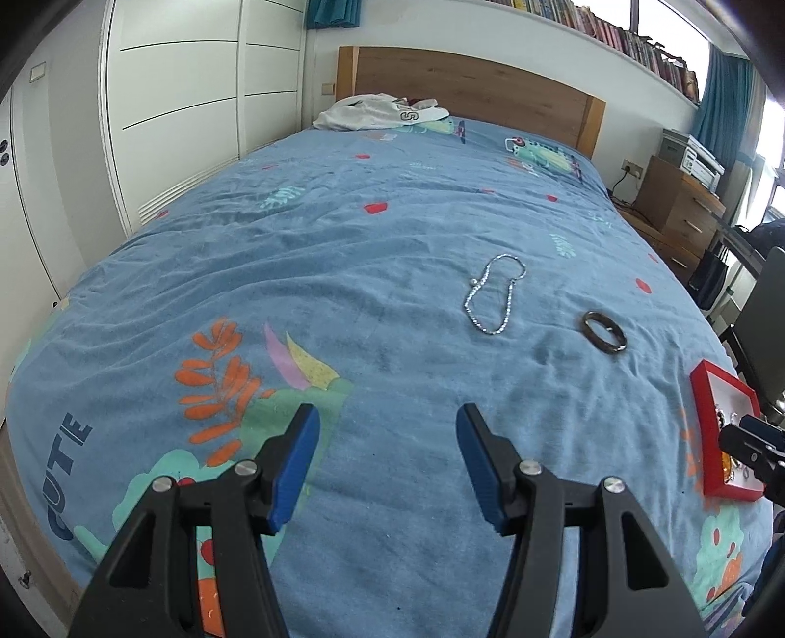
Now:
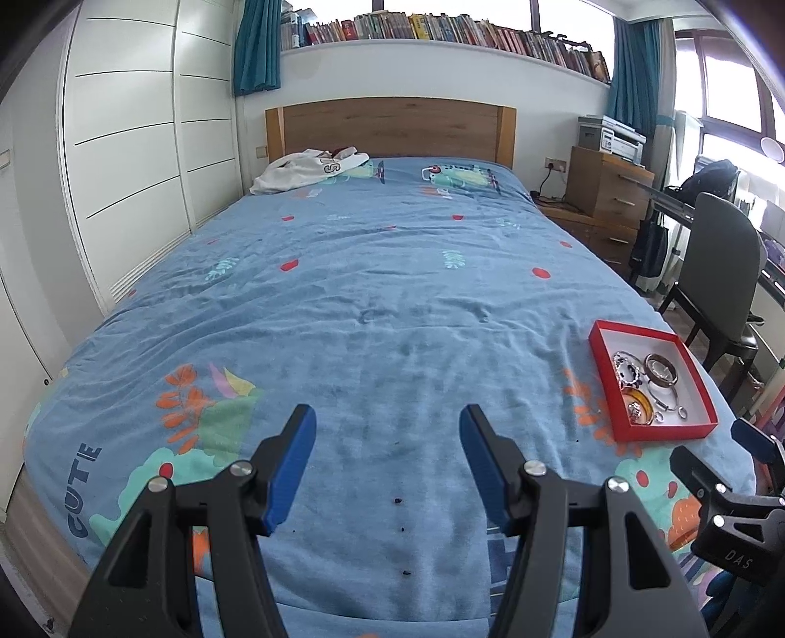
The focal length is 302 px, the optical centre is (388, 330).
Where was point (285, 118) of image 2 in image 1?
[360, 58]
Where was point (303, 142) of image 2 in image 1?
[375, 87]
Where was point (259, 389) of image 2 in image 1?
[345, 382]
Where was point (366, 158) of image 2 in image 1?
[446, 114]
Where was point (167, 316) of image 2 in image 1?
[204, 246]
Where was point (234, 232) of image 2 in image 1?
[297, 161]
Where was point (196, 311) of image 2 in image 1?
[245, 245]
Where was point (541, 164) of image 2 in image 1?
[619, 165]
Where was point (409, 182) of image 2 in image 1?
[492, 149]
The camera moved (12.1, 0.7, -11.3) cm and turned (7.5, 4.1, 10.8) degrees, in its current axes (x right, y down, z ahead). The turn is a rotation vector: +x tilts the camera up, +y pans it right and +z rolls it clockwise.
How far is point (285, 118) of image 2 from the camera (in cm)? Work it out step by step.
Match in image 1: (360, 58)
Lens distortion: too large to triangulate
Estimated depth ≈ 148.2 cm
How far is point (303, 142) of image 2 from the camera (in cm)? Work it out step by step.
Match in image 1: (375, 87)
Lens distortion: too large to triangulate
Estimated depth ≈ 157.7 cm
